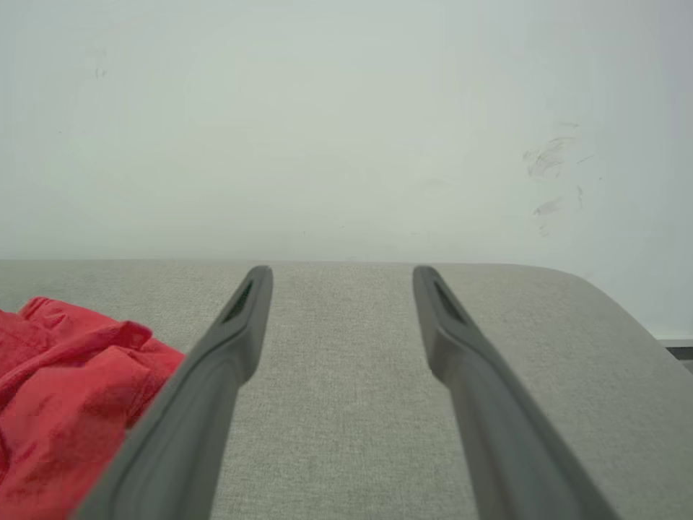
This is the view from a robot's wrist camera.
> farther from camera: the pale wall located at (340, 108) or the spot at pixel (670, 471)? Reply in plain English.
The pale wall located at (340, 108) is the farther one.
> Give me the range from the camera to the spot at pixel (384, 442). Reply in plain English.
Estimated at 9.8 inches.
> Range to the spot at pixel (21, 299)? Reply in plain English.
Its depth is about 15.5 inches.
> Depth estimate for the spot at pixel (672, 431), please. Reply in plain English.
I'd say 10.5 inches.
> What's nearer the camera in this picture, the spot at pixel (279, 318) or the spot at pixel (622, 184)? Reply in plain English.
The spot at pixel (279, 318), by the look of it.
